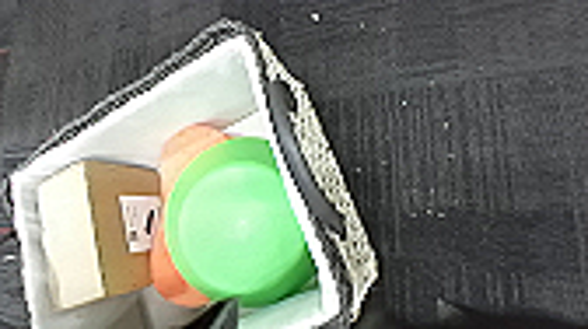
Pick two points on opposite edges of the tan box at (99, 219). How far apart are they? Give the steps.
Real size ≈ 16.5 cm
Edge pixels: (99, 162), (99, 295)
Size in pixels = 295 − 162 = 133 px
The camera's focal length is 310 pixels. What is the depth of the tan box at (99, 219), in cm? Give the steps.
Depth = focal length × real size / size in pixels = 310 × 16.5 / 133 = 38.5 cm
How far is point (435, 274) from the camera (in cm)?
35.2
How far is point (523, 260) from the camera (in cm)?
32.1
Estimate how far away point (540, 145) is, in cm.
32.8
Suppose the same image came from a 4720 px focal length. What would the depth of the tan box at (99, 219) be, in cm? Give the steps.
Depth = focal length × real size / size in pixels = 4720 × 16.5 / 133 = 585.6 cm
